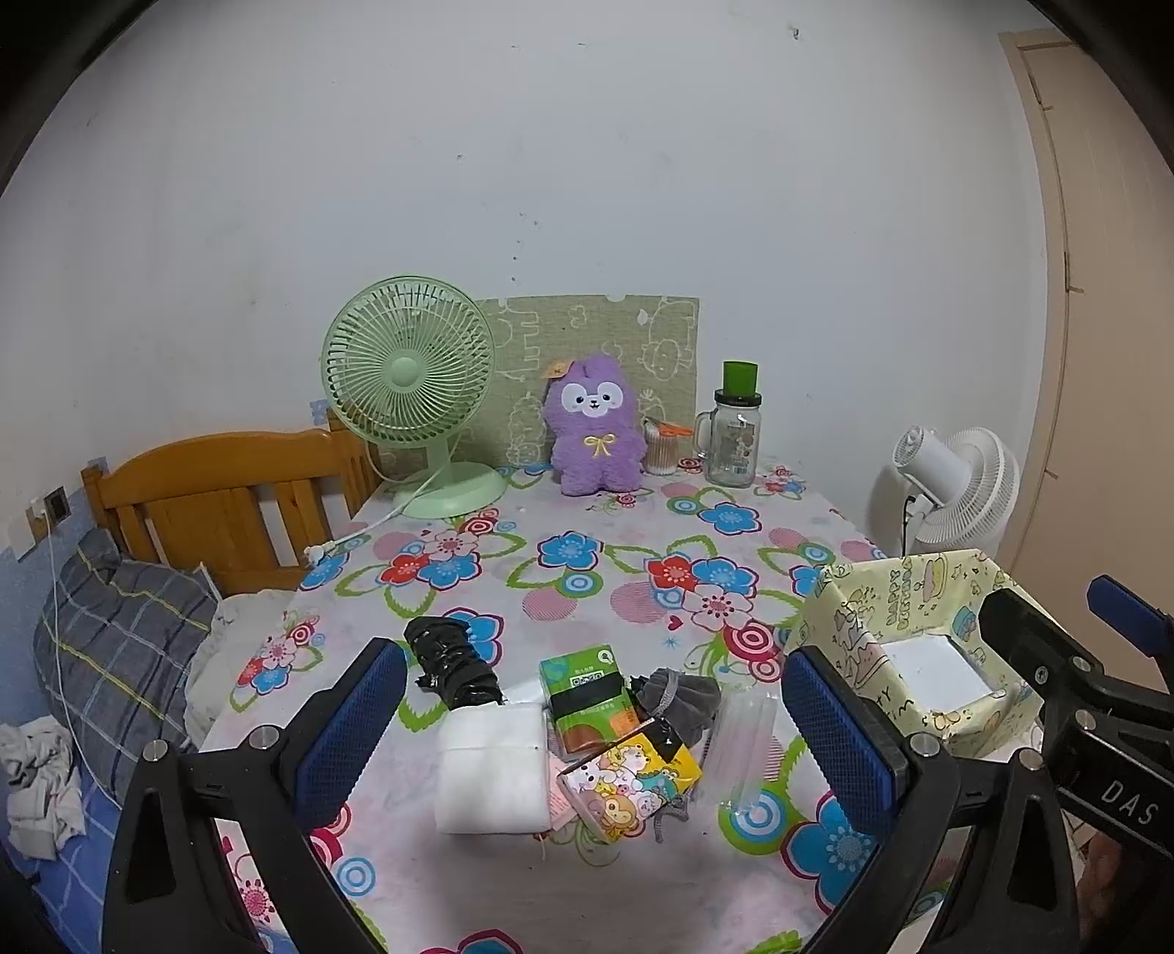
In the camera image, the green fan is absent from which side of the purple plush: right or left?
Right

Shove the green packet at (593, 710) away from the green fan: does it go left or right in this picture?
Right

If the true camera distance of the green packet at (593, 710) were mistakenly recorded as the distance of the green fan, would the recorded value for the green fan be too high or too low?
Too low

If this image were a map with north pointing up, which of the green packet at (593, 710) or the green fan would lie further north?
The green fan

